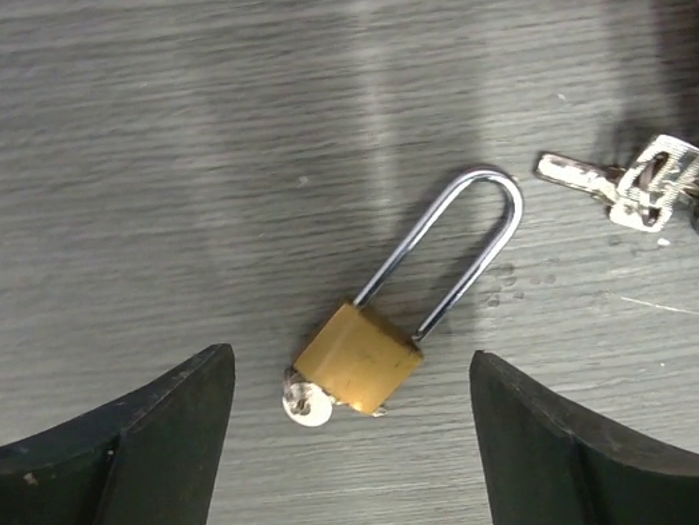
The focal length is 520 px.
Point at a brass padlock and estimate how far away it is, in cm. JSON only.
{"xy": [362, 356], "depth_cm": 15.3}
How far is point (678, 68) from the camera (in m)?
0.13
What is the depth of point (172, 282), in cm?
15.4
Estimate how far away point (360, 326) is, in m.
0.15
